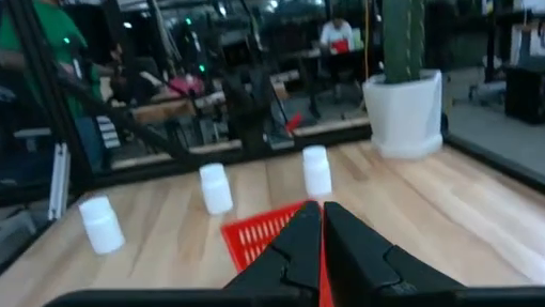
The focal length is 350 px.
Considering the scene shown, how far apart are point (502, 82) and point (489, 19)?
69.8cm

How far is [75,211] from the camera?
65.0cm

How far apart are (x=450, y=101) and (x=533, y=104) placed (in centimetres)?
109.9

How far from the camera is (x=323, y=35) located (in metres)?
3.68

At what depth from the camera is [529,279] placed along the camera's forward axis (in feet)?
1.01

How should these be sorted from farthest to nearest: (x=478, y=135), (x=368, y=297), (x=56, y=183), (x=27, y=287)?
(x=478, y=135) > (x=56, y=183) > (x=27, y=287) > (x=368, y=297)

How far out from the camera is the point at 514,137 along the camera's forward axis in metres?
2.70

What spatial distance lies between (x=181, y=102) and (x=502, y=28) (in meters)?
3.58

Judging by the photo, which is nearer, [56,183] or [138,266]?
[138,266]

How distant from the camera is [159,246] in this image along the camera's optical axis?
483mm

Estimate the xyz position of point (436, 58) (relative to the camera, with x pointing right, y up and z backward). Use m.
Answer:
(1.956, 1.134, -4.033)

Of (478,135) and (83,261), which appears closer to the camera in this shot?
(83,261)

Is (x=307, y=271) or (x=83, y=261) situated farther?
(x=83, y=261)

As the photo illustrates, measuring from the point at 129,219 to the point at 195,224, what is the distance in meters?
0.13

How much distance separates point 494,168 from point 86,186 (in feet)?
2.50

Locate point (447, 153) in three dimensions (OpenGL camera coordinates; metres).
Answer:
(0.315, 0.000, -0.606)

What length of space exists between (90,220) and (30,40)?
397mm

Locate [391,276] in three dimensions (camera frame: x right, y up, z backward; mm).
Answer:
(21, -22, -60)

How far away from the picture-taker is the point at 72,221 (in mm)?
612

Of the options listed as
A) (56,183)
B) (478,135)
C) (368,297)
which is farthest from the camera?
(478,135)

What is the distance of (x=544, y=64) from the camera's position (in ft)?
9.34

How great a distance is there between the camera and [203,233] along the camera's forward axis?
498 mm

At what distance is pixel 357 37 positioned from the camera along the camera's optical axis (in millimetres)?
3659
